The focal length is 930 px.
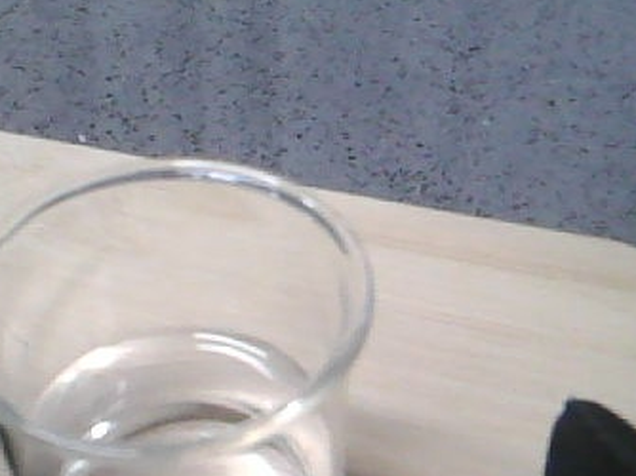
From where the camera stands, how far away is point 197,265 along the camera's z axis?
13.2 cm

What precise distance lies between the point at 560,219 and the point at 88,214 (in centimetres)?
15.6

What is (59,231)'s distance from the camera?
0.123 meters

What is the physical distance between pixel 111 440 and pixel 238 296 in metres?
0.029

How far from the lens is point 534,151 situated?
273 millimetres

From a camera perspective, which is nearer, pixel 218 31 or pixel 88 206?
pixel 88 206

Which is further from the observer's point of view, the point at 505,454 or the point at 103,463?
the point at 505,454

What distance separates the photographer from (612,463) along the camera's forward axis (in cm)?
10.2

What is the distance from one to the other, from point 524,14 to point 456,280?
0.580 feet

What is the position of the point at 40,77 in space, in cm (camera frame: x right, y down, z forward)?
(-9.1, -5.3, 30.0)

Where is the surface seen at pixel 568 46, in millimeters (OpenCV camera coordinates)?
(85, -66, 324)

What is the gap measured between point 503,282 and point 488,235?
0.051 feet

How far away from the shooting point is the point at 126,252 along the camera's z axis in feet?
0.426

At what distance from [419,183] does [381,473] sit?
114 millimetres

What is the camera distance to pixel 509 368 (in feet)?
0.593

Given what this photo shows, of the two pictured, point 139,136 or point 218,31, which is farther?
point 218,31

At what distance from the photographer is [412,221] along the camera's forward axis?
0.701 feet

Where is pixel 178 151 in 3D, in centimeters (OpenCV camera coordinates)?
(-4.1, -2.5, 26.8)

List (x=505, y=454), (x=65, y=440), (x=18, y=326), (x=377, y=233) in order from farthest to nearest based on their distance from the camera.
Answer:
1. (x=377, y=233)
2. (x=505, y=454)
3. (x=18, y=326)
4. (x=65, y=440)

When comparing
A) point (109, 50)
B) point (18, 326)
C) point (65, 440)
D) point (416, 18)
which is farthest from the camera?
point (416, 18)

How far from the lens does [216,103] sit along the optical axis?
0.290 m

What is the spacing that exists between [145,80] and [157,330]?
178mm

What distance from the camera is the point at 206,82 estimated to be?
0.300 metres
